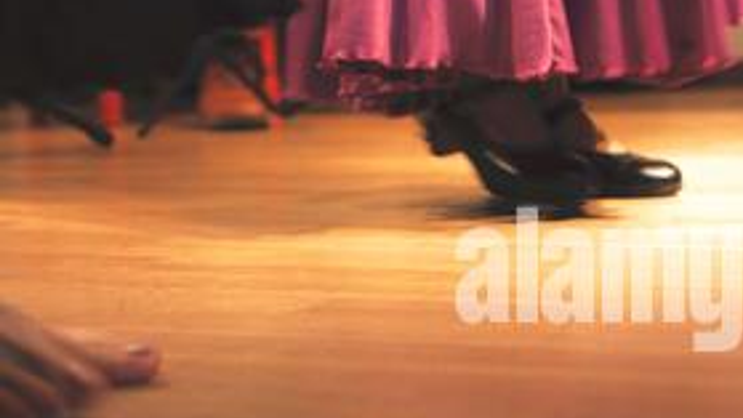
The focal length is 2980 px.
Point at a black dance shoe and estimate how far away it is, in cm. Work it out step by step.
Location: (512, 163)
Opposite edges: (422, 121), (595, 195)
Span in pixels = sqrt((595 - 422)**2 + (195 - 121)**2) = 188 px
Actual span ~ 23.0 cm
Depth = focal length * actual span / span in pixels = 2980 * 23.0 / 188 = 364.6 cm
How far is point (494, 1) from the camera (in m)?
3.591
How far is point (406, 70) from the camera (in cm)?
362.3
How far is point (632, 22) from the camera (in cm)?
372.7
